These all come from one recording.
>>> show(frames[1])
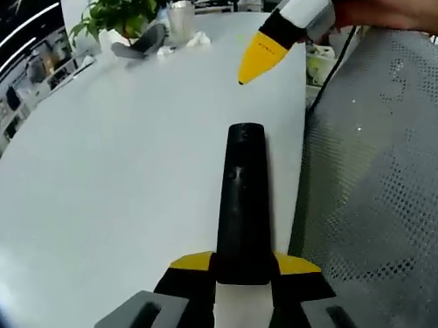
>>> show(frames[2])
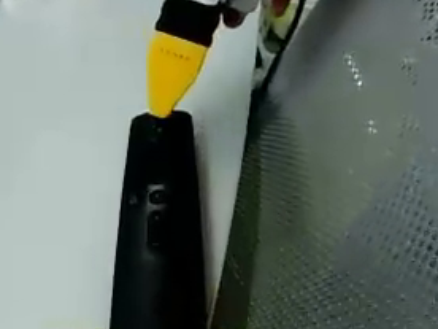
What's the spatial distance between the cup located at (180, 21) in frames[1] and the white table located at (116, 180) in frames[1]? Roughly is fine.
I get 47 cm.
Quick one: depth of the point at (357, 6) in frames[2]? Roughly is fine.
Looks like 16 cm.
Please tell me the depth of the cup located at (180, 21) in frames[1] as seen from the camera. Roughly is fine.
It's 40 cm away.
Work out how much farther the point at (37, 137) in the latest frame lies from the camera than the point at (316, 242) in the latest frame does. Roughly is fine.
5 cm farther.
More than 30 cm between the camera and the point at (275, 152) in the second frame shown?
no
